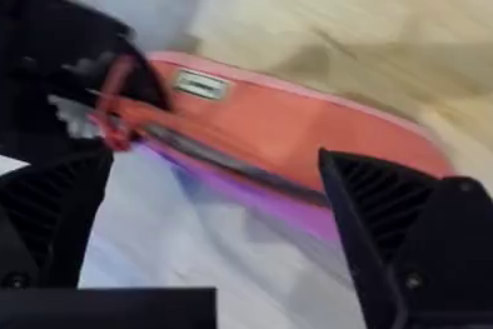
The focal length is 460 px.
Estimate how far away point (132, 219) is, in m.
0.365
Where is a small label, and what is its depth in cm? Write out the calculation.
Pixel: (195, 83)
Opposite edges: (177, 77), (226, 92)
Size in the image = sqrt((226 - 177)^2 + (92 - 77)^2) = 51 px
Actual size: about 3.3 cm
Distance = focal length * actual size / size in the image = 460 * 3.3 / 51 = 29.8 cm
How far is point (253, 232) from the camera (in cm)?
34.6
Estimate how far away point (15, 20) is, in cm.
21.1
